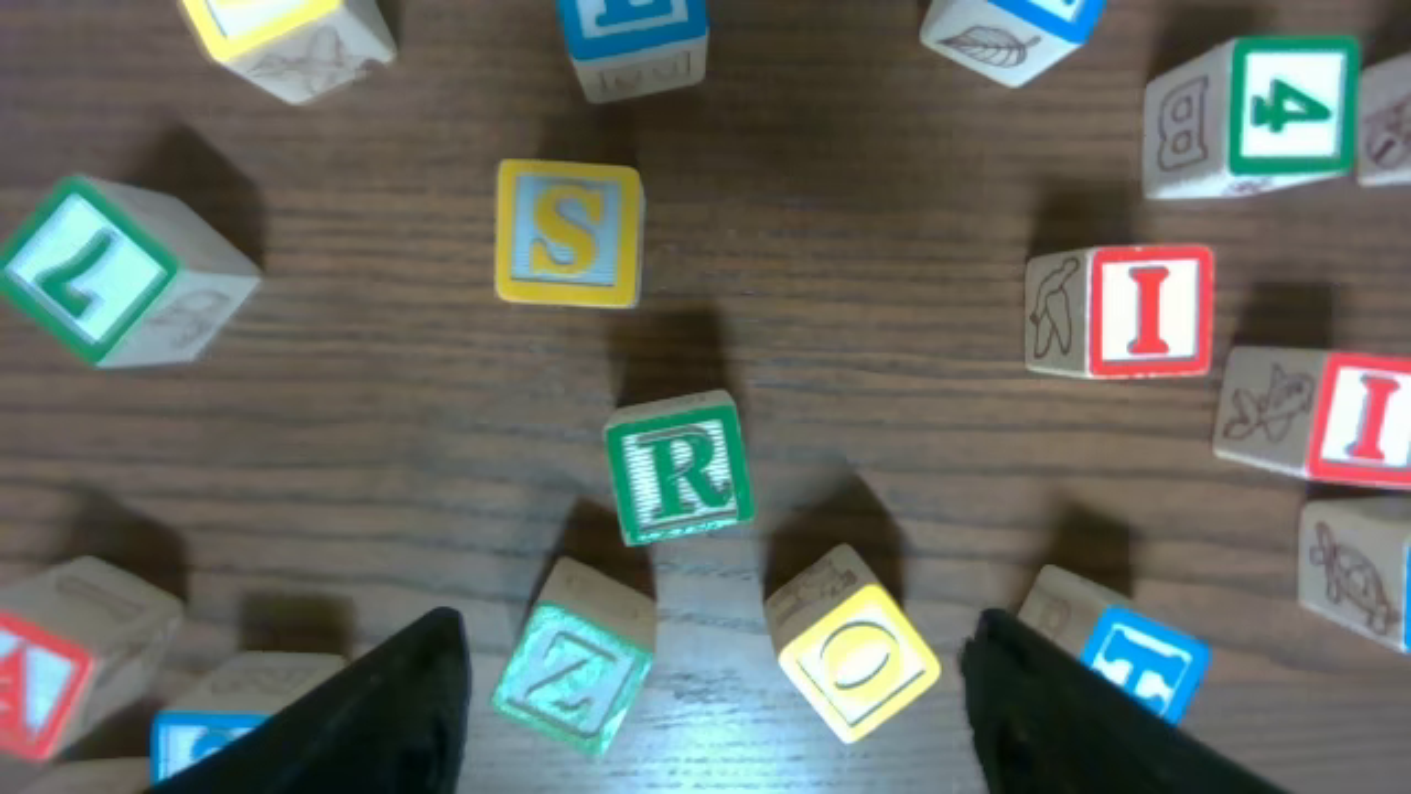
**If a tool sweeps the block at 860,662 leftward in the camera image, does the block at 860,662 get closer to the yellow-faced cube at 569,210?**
yes

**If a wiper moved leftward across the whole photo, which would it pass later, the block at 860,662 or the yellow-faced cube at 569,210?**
the yellow-faced cube

